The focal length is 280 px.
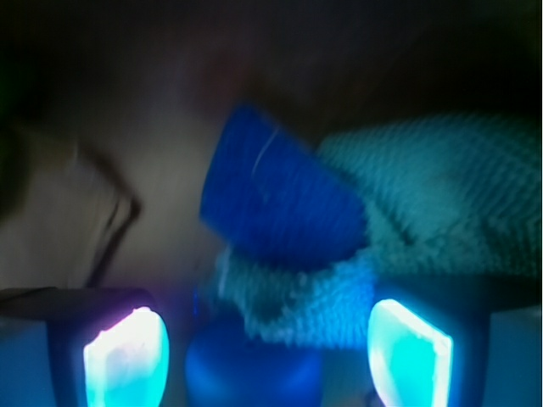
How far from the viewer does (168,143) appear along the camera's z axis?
10.6 cm

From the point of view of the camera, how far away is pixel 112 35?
0.342 feet

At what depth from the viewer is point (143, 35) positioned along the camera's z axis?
104mm

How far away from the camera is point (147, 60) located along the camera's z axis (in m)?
0.10
